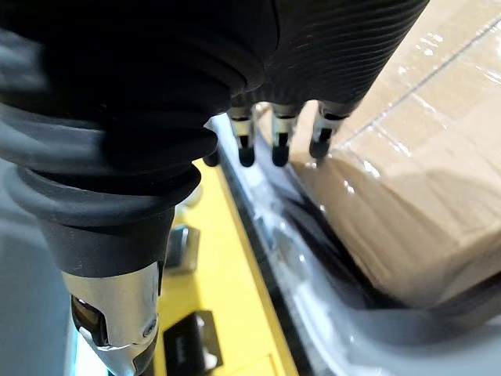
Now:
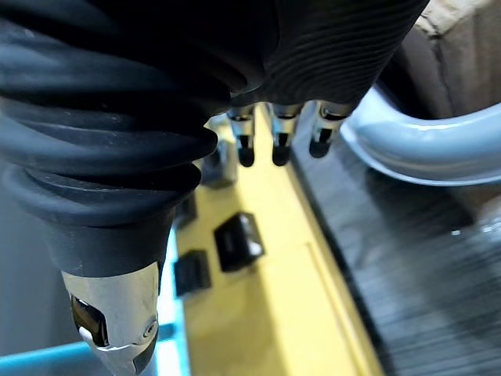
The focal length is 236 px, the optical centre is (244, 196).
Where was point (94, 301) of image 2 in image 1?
on the gripper
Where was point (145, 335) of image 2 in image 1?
on the gripper
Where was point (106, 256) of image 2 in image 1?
on the gripper
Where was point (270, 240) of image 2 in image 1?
[228, 348]
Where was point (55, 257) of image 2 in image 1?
on the gripper
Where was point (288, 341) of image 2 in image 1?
out of view
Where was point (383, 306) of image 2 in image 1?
out of view
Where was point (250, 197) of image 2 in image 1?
[208, 294]
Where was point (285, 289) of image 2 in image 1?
out of view
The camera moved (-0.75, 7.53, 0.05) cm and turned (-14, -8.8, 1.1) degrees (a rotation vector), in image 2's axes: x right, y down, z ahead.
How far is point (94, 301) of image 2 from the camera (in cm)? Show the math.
Same point in image 1: it moves with the camera, so can't triangulate
Depth ≈ 6.4 cm
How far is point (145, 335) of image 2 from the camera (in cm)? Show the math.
Same point in image 1: it moves with the camera, so can't triangulate
Depth ≈ 7.9 cm
